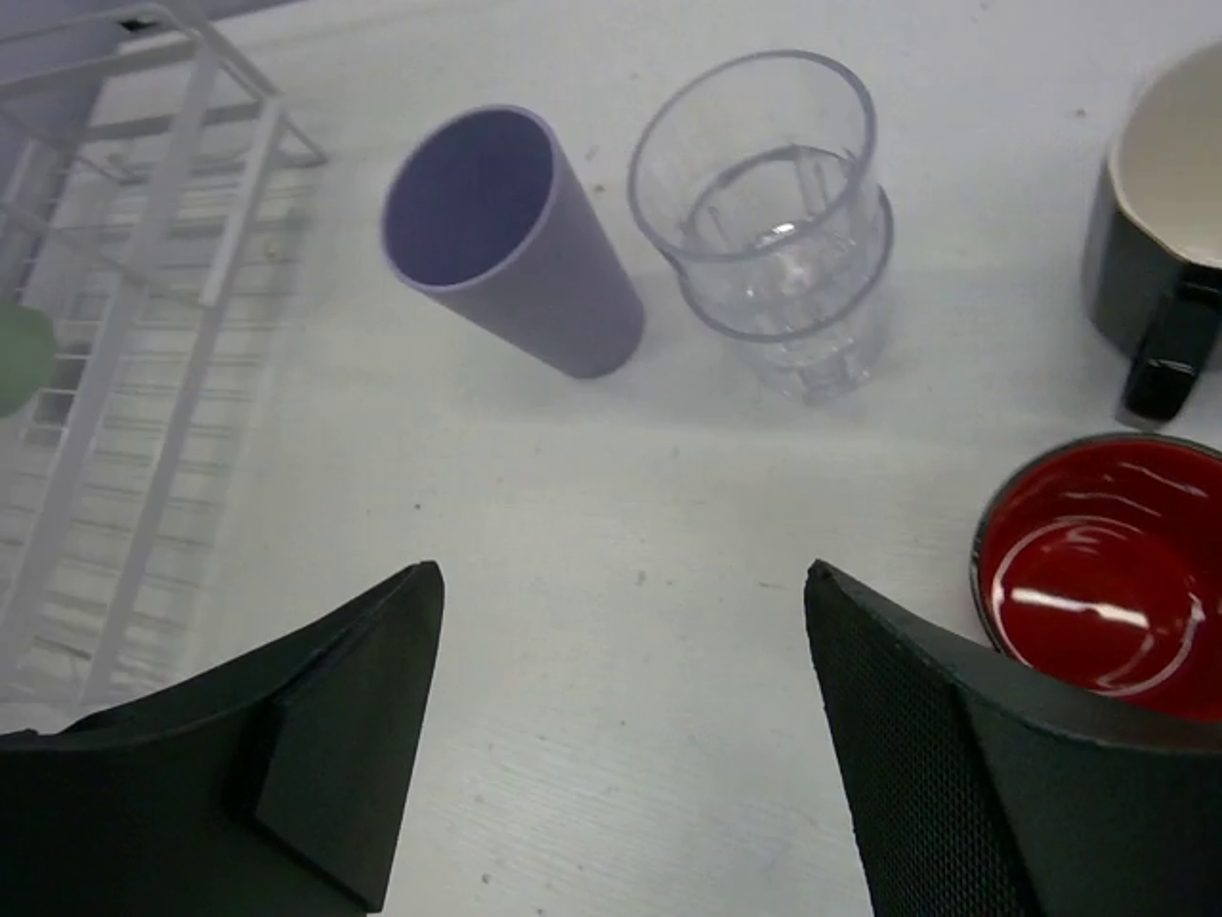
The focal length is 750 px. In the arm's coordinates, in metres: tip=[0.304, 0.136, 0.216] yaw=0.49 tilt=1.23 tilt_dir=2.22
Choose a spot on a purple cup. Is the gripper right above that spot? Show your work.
Purple cup: pixel (489, 224)
Where the gripper would land: (811, 647)
Error right in the picture ≈ -0.124 m
Error up in the picture ≈ 0.197 m
Picture right, in the arm's axes = (cos(yaw), sin(yaw)) = (cos(0.49), sin(0.49)) = (0.882, 0.471)
Picture up, in the arm's axes = (-sin(yaw), cos(yaw)) = (-0.471, 0.882)
Move = error right × picture right + error up × picture up = -0.124 × (0.882, 0.471) + 0.197 × (-0.471, 0.882) = (-0.202, 0.115) m
Target = tip + move = (0.304, 0.136) + (-0.202, 0.115) = (0.102, 0.251) m
Length of the move = √((-0.202)² + 0.115²) = 0.232 m
Lined up (within 0.02 m)? 0.232 ≥ 0.02, so no
